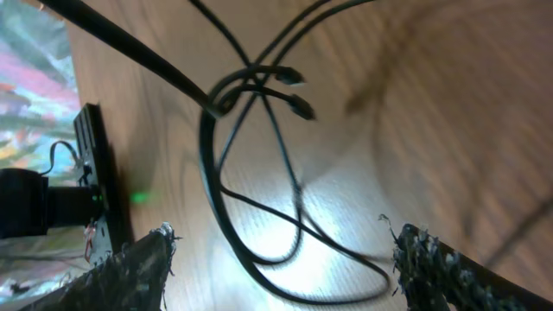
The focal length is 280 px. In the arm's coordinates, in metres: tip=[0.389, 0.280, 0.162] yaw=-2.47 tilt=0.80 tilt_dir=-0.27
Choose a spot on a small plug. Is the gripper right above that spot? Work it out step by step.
Small plug: at (300, 106)
Going straight down, the gripper lands at: (377, 228)
Gap right in the image ≈ -0.069 m
Gap up in the image ≈ 0.120 m
Image right, in the arm's axes = (cos(yaw), sin(yaw)) = (cos(-2.47), sin(-2.47)) = (-0.783, -0.622)
Image up, in the arm's axes = (-sin(yaw), cos(yaw)) = (0.622, -0.783)
Move = gap right * image right + gap up * image up = -0.069 * (-0.783, -0.622) + 0.120 * (0.622, -0.783) = (0.129, -0.051) m
Target = tip + move = (0.389, 0.280) + (0.129, -0.051) = (0.518, 0.229) m
Length of the move = sqrt(0.129^2 + (-0.051)^2) = 0.139 m
Lined up (within 0.02 m)? 0.139 >= 0.02, so no
